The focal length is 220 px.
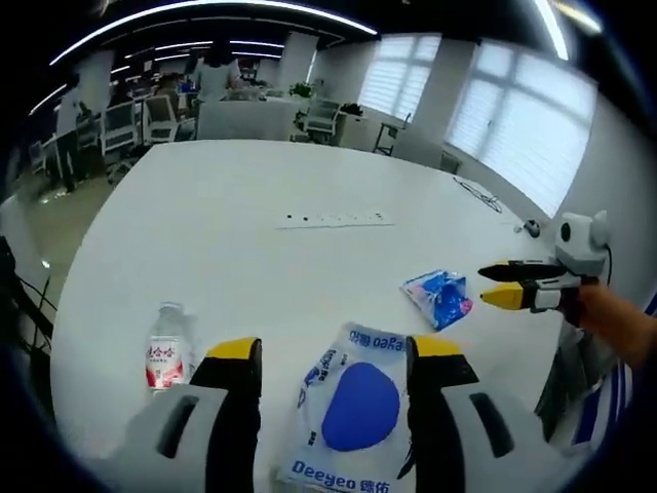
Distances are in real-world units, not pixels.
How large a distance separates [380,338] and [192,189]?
49.6 centimetres

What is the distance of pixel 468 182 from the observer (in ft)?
4.808

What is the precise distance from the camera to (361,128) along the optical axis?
300.5 centimetres

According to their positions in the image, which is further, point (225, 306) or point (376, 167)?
point (376, 167)

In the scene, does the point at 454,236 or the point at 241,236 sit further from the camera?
the point at 454,236

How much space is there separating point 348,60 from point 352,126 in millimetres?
2700

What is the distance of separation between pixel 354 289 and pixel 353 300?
0.89 inches

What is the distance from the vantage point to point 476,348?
0.289 meters

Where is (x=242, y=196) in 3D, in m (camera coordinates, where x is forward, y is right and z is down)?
(0.449, -0.206, -0.108)

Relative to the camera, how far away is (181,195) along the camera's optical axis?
393 millimetres

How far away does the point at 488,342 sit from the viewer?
302 mm

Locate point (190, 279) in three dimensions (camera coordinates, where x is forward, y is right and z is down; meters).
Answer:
(0.257, -0.206, 0.051)

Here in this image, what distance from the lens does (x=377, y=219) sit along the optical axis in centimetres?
52.1

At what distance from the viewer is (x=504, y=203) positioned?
1776mm

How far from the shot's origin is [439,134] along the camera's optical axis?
2375mm

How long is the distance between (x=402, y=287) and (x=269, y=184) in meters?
0.399

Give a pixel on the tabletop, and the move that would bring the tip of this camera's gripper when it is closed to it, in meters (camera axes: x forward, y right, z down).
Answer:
(257,257), offset (0.205, -0.120, -0.030)

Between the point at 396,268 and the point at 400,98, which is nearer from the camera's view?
the point at 396,268
